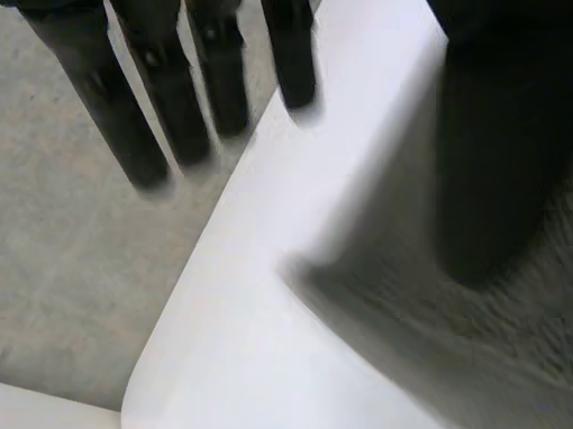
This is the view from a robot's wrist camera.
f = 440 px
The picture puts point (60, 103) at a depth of 0.467 meters.
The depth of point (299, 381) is 0.243 meters.
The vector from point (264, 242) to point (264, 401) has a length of 0.144 meters.
